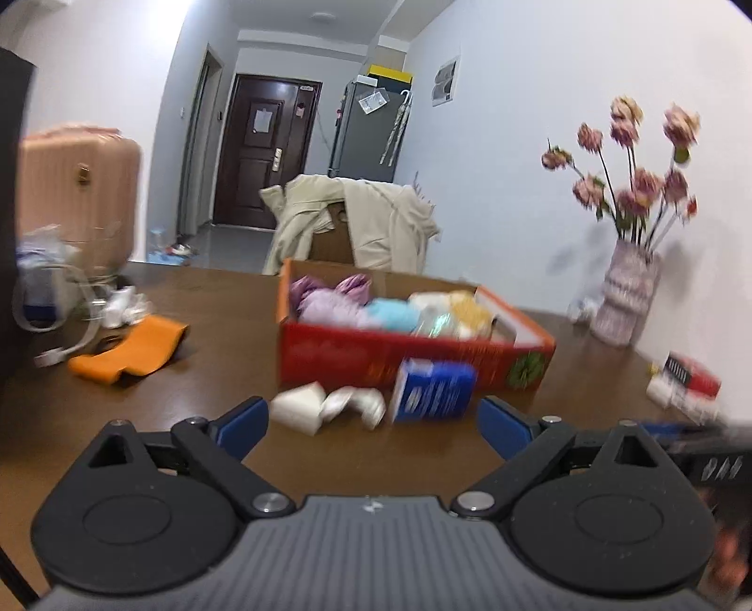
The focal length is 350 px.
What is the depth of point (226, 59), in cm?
305.2
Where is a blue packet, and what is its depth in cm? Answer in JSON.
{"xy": [433, 390], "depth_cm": 31.4}
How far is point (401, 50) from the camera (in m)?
2.908
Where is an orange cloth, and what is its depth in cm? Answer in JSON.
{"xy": [127, 348], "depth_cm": 30.7}
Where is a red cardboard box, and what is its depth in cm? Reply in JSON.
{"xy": [400, 357], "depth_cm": 34.8}
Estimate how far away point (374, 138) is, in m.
2.763
